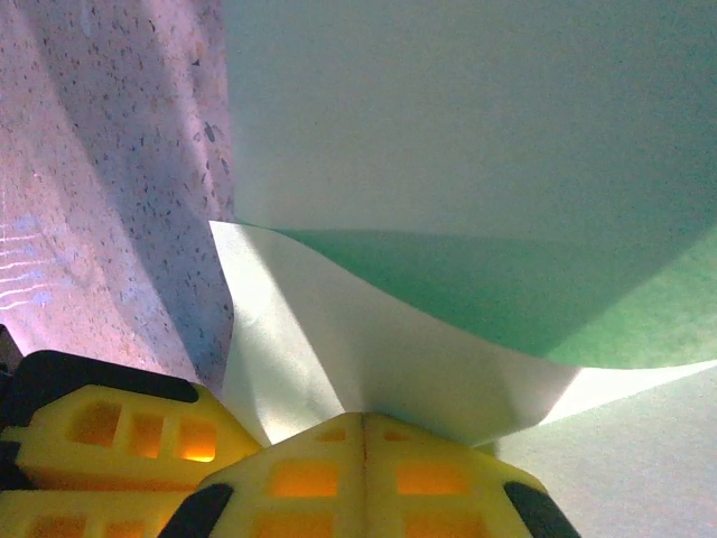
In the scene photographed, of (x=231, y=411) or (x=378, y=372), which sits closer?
(x=378, y=372)

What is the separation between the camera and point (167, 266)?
13.8 centimetres

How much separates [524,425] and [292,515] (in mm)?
38

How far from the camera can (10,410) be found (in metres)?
0.091

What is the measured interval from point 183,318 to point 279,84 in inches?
3.34

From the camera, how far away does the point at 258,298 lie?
107mm

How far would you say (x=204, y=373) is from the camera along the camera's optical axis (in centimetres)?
14.0

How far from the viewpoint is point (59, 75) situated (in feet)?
0.522

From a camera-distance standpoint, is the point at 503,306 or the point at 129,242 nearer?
the point at 503,306

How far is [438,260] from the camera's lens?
7.2 cm

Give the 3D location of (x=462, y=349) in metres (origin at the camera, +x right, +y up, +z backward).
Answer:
(0.017, -0.013, -0.073)

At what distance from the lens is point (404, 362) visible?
8.2cm

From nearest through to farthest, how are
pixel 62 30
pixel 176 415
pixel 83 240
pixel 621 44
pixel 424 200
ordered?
pixel 621 44 → pixel 424 200 → pixel 176 415 → pixel 62 30 → pixel 83 240

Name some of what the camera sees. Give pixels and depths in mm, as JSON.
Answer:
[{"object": "sheet", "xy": [448, 112], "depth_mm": 65}]

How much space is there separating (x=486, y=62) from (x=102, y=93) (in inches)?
5.18

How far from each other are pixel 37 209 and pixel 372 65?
0.223 meters

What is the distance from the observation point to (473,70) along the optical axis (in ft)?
0.201

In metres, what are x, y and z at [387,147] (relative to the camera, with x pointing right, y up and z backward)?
(0.005, 0.021, -0.074)
